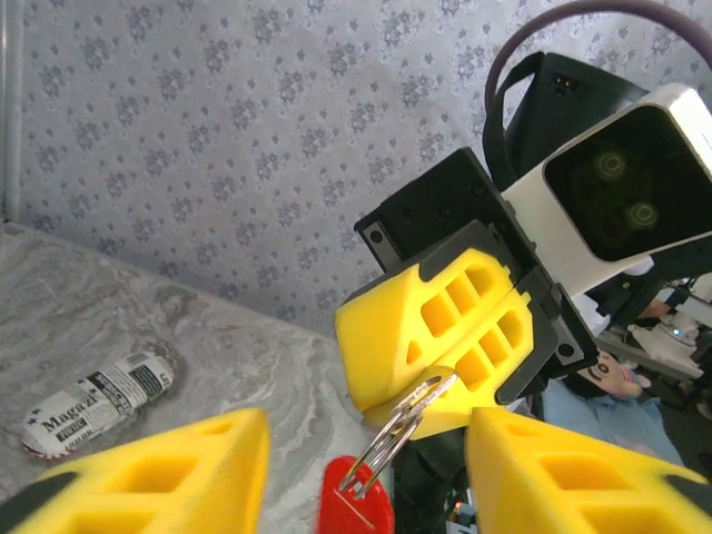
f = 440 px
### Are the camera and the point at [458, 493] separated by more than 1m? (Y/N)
N

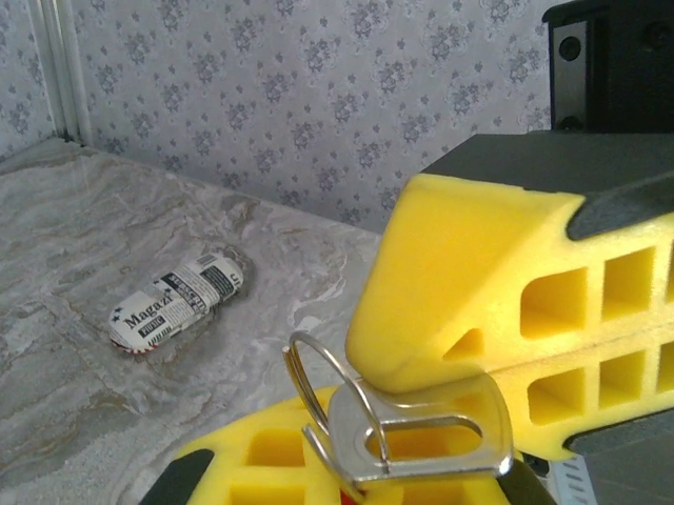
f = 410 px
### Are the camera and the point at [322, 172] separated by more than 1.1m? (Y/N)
N

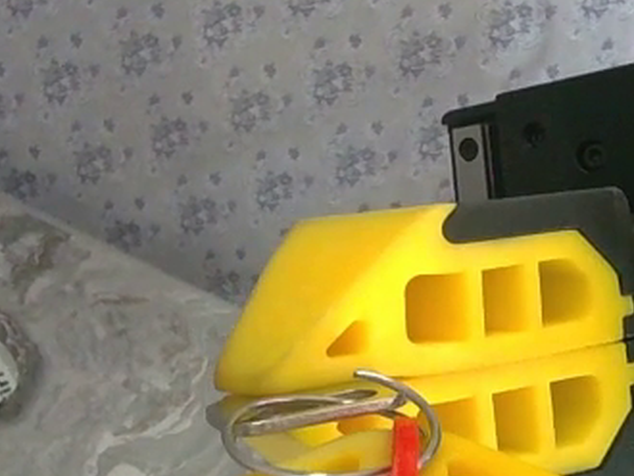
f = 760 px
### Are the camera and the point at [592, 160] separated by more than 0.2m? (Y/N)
N

